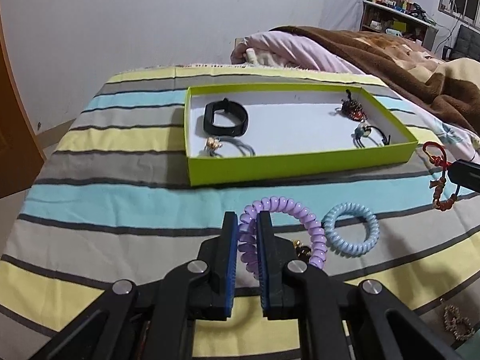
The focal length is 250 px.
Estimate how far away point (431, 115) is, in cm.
46.3
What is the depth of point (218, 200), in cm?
21.5
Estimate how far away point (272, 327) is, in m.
0.134
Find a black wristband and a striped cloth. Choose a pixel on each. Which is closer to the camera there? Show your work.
Black wristband: at (225, 104), depth ≈ 31.4 cm
Striped cloth: at (113, 209), depth ≈ 19.4 cm
Compare the depths: 19.4 < 31.4
Closer: striped cloth
